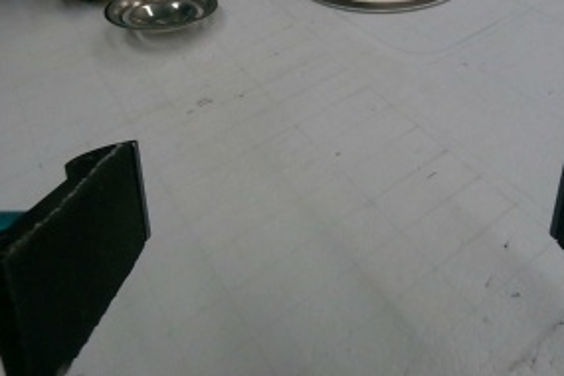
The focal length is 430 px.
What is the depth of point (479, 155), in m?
0.199
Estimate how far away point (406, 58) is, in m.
0.250
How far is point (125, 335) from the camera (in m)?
0.154
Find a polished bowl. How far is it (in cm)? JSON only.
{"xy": [167, 8], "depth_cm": 29.6}
